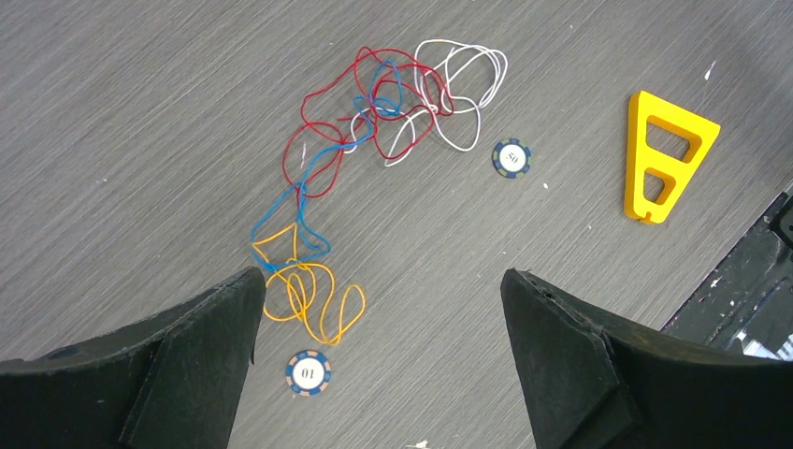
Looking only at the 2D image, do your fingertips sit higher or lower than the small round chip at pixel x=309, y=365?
higher
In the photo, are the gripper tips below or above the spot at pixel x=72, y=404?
above
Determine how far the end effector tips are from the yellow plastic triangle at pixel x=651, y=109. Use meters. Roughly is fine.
0.40
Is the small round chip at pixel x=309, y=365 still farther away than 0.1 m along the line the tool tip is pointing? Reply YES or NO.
NO
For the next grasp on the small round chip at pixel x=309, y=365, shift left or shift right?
left
